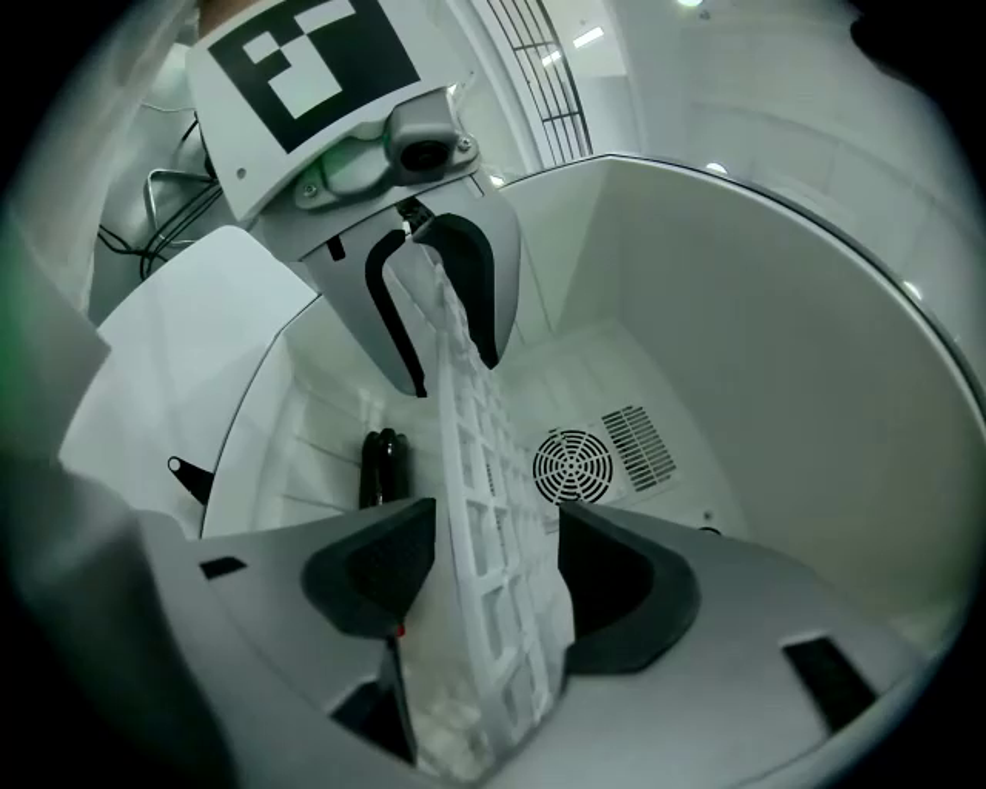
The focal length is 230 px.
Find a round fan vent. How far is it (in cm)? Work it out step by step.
Location: (573, 464)
Opposite edges: (533, 466), (612, 466)
Apparent size = 612 − 533 = 79 px
Real size ≈ 7.9 cm
Distance from the camera = focal length × real size / apparent size = 230 × 7.9 / 79 = 23.0 cm
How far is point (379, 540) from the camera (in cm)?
5.3
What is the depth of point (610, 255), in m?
0.220
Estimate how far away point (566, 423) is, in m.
0.256
